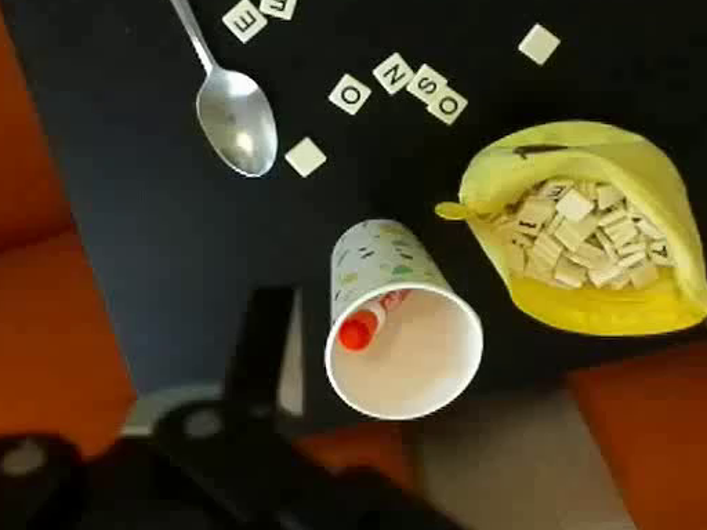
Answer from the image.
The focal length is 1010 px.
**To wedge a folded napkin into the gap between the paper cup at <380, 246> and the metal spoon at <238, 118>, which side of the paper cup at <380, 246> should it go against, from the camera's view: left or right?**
left

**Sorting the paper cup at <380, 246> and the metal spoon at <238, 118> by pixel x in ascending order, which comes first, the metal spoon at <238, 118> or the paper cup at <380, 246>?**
the metal spoon

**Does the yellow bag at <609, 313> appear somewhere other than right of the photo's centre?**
no

